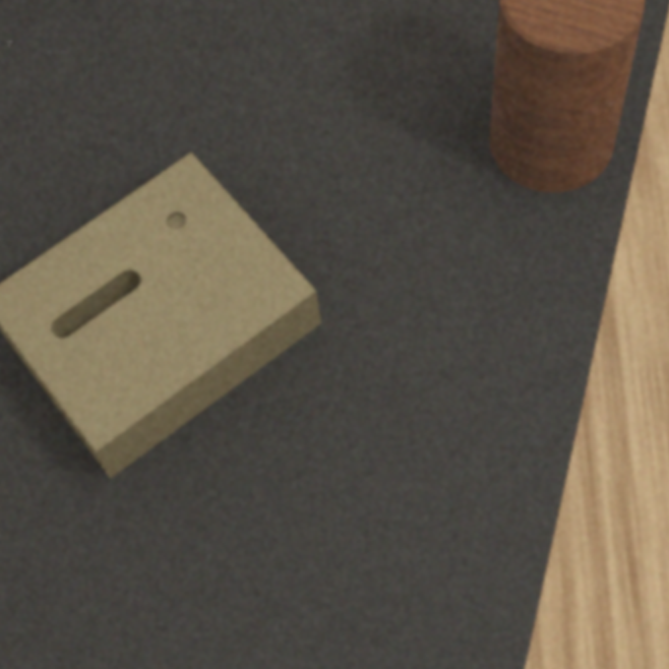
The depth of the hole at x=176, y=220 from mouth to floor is 3 millimetres.
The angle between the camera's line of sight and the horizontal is 65 degrees.
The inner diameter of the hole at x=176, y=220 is 7 millimetres.
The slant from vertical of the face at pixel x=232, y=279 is 90 degrees.
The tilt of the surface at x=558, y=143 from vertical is 0 degrees.
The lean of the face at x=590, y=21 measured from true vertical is 90 degrees.
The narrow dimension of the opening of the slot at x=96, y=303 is 9 millimetres.
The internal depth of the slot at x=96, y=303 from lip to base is 15 millimetres.
